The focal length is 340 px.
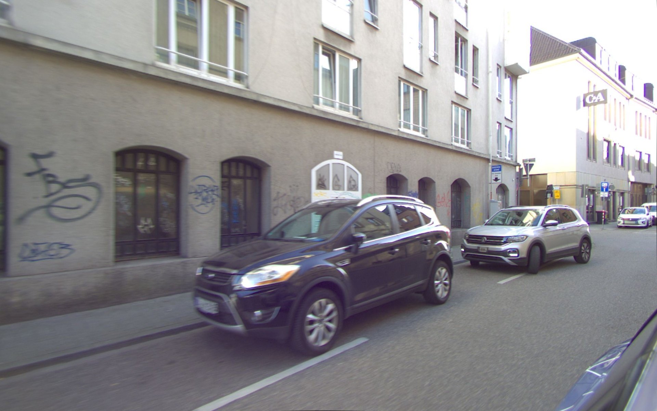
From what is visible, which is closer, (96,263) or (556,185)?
(96,263)

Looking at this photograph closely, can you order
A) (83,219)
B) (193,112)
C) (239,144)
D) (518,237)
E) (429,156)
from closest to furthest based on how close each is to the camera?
(83,219)
(193,112)
(239,144)
(518,237)
(429,156)

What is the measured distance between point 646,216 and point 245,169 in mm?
29470

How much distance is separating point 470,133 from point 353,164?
23.9ft

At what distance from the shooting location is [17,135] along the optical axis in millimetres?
4336

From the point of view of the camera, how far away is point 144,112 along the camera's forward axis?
5359mm

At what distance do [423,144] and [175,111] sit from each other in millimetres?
7910

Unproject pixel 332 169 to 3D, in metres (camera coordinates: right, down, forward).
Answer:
(0.21, -0.75, 8.22)

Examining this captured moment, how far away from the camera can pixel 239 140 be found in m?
6.50

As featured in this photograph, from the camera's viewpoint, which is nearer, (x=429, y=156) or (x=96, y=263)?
(x=96, y=263)

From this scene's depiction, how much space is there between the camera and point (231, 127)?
6.40 metres

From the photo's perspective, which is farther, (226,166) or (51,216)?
(226,166)

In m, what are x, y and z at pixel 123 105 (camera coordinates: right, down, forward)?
(-3.05, -1.41, 5.16)

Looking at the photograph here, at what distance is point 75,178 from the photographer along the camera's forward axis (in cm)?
474

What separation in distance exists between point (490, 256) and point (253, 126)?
629 cm

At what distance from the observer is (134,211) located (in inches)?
235

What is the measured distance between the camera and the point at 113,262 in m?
5.27

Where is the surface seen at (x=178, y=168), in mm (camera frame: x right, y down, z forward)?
(-2620, -571, 6098)

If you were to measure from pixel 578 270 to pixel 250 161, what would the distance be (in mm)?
7890

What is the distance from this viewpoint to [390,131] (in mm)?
9660

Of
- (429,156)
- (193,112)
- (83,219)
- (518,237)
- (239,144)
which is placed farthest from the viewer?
(429,156)

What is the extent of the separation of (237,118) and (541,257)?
7219 millimetres

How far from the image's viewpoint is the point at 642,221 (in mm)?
23793
